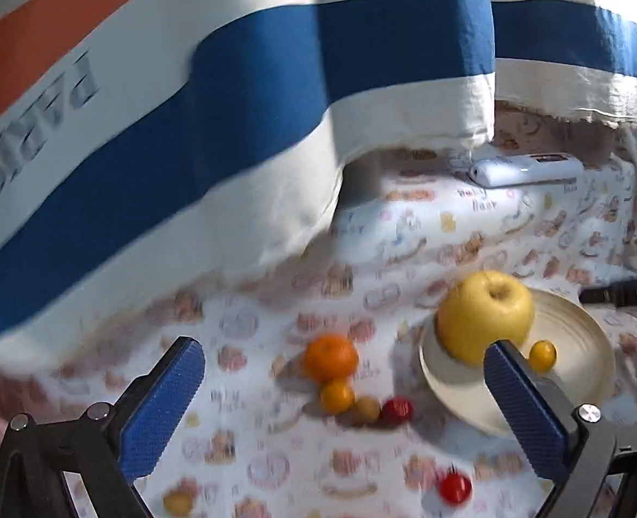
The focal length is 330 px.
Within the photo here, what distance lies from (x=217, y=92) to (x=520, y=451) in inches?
12.20

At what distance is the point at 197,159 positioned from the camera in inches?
6.36

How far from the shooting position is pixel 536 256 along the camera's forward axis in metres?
0.337

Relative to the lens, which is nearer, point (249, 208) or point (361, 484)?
point (249, 208)

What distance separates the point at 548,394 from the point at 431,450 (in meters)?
0.194

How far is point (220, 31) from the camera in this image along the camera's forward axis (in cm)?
11.5

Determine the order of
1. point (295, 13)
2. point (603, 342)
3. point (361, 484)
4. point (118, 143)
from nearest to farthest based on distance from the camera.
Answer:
point (295, 13), point (118, 143), point (361, 484), point (603, 342)

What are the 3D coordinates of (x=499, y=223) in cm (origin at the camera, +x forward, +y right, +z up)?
(28.7, 17.5, 3.4)

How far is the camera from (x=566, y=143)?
343 mm

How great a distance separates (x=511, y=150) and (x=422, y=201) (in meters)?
0.199

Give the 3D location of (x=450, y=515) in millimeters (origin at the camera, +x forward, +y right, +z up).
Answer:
(167, 87, -181)

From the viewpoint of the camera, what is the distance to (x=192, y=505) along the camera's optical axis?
0.648ft

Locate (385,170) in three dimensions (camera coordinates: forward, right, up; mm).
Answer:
(348, 73, 96)

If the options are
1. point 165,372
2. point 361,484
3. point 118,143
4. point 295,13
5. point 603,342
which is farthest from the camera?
point 603,342

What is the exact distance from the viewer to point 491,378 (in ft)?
0.309

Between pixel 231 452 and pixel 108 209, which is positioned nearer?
pixel 108 209

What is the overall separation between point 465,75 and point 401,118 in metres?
0.053

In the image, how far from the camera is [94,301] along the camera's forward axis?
19.6cm

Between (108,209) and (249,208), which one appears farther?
(108,209)

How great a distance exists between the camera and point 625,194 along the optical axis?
1.049 feet

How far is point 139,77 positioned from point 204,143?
0.233 feet

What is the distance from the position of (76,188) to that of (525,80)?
39.7cm

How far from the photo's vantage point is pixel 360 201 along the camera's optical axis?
11.22 inches
